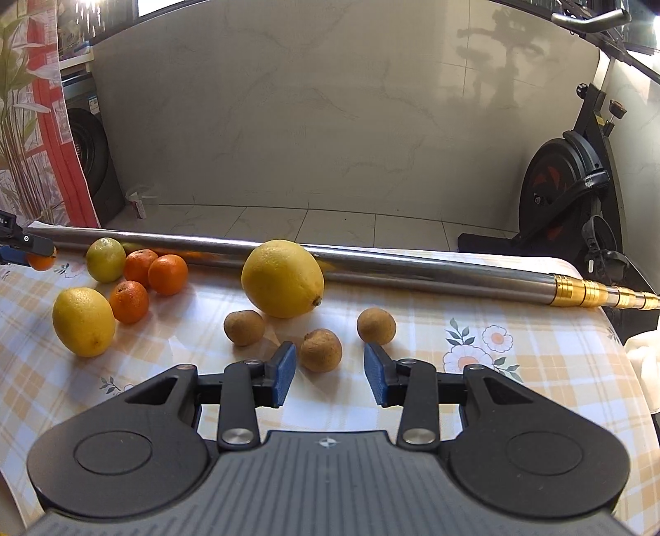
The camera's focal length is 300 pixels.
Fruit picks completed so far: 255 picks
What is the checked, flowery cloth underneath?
The cloth is under the pieces of fruit and the long metal pole.
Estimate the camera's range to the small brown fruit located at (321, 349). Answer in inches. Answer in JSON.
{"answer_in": 7.0}
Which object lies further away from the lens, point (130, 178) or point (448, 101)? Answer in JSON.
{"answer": "point (130, 178)"}
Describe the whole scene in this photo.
A gripper with blue-tipped fingers reaches over a table covered with a checked, floral cloth, where yellow, orange, greenish and small brown round fruits are laid out. A shiny metal pole with a gold-coloured end runs across the far side of the table. Behind it are a pale tiled wall, an exercise bike on the right and a dark front-loading machine on the left.
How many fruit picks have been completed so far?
255 picks
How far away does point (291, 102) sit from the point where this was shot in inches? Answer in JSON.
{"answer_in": 39.0}
